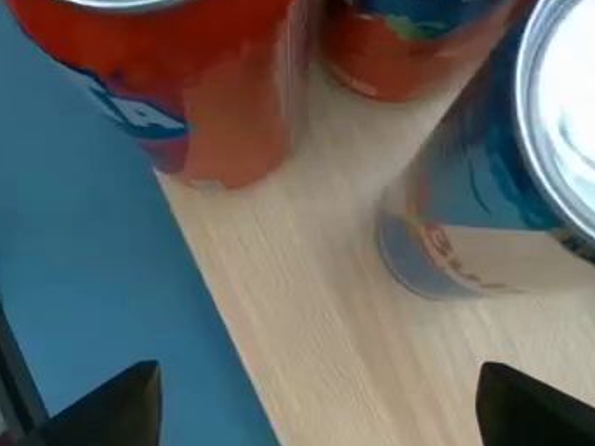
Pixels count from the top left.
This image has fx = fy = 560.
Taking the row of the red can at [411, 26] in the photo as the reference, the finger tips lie below it.
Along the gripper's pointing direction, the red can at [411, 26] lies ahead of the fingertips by 7.1 cm.
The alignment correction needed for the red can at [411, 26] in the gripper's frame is 2.6 cm right and 6.9 cm up.
